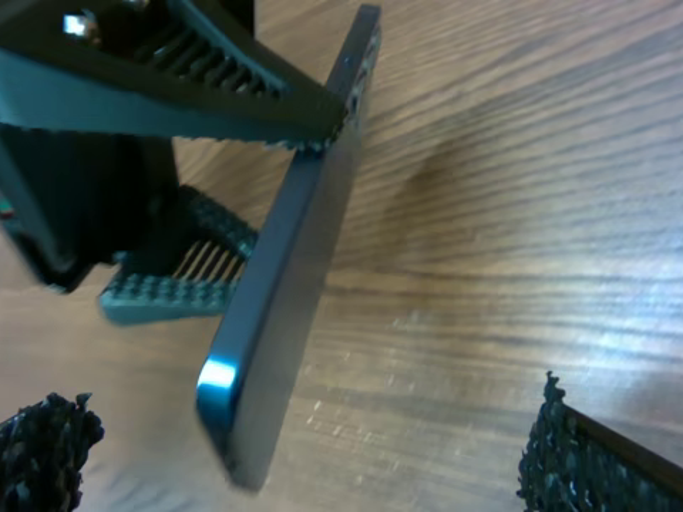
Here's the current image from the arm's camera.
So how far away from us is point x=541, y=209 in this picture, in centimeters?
23.5 centimeters.
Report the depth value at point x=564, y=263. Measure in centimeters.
22.4 centimeters.
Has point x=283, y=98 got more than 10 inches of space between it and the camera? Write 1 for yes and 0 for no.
0
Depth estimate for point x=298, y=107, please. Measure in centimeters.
11.4 centimeters.
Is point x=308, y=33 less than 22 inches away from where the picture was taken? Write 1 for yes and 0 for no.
1
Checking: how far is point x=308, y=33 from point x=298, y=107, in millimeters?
281 millimeters.
